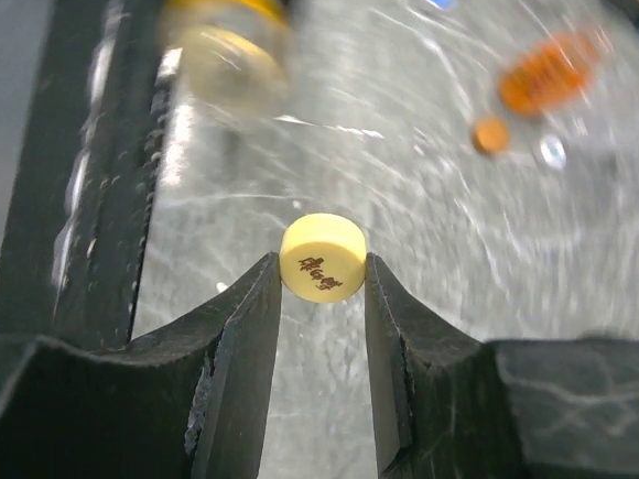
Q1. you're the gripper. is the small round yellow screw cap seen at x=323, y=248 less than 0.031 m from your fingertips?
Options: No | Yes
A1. Yes

